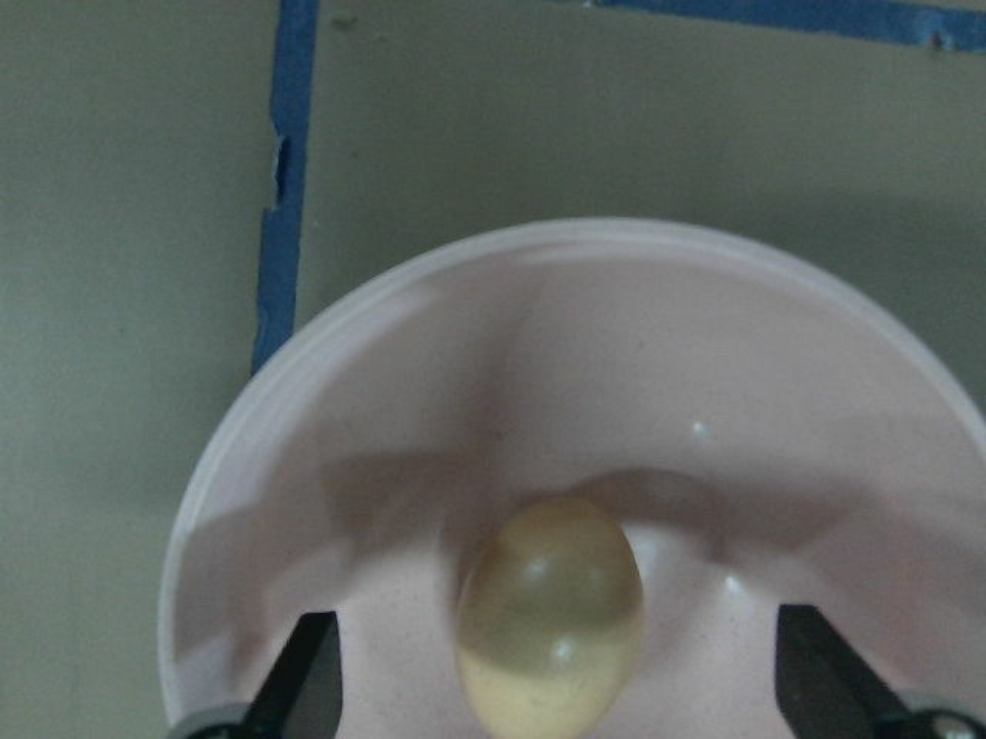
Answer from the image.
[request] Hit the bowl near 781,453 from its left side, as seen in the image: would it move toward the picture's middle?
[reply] No
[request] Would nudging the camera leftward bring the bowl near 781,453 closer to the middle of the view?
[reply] No
